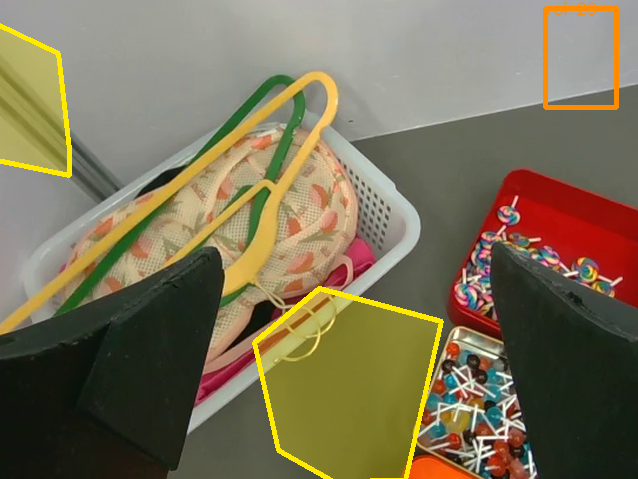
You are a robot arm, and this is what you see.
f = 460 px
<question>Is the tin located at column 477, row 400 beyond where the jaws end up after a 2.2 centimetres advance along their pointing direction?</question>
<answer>Yep</answer>
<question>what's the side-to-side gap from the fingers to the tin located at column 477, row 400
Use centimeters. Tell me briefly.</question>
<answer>11.9 centimetres right, approximately.</answer>
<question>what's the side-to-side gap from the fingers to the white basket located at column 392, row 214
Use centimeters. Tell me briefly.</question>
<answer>Maybe 3.9 centimetres right.</answer>
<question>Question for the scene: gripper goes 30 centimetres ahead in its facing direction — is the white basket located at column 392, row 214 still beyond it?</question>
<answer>Nope</answer>
